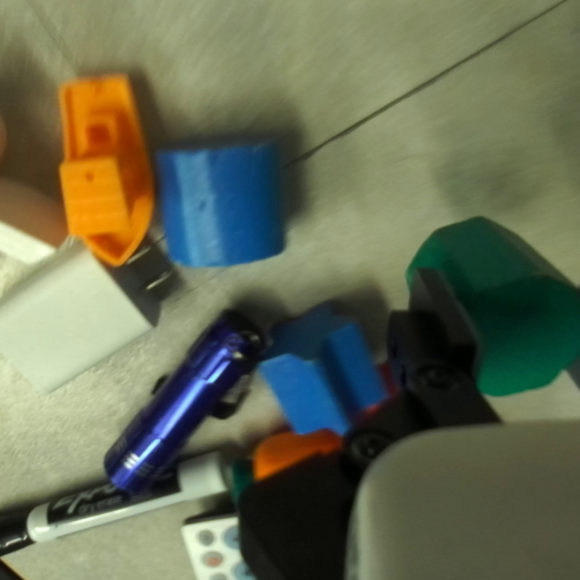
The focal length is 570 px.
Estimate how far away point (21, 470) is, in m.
0.269
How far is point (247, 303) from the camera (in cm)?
24.4
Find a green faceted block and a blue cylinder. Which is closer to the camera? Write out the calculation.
Green faceted block: pixel (522, 301), depth ≈ 14.6 cm
Blue cylinder: pixel (221, 204), depth ≈ 19.3 cm
Comparison: 14.6 < 19.3
Closer to the camera: green faceted block
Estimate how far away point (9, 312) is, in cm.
20.9
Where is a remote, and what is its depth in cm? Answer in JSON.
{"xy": [210, 532], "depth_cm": 27.1}
